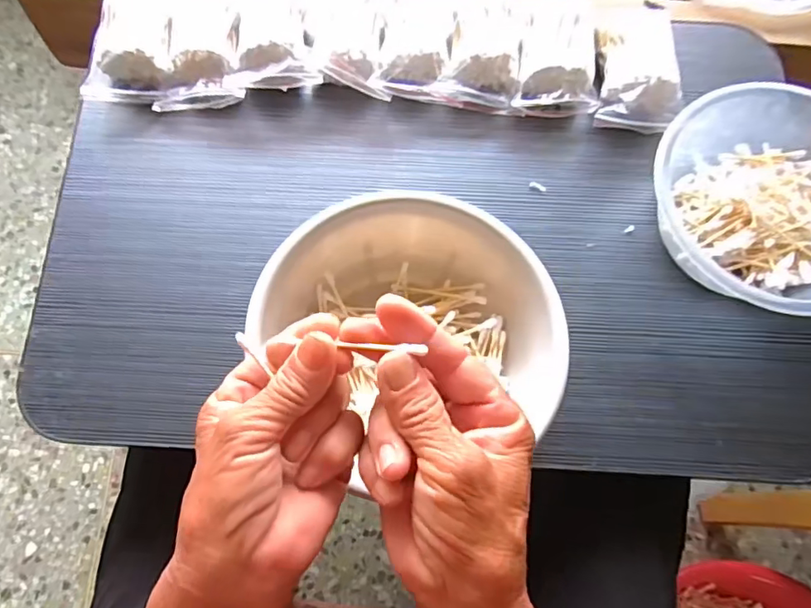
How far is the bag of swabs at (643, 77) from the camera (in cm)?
42.9
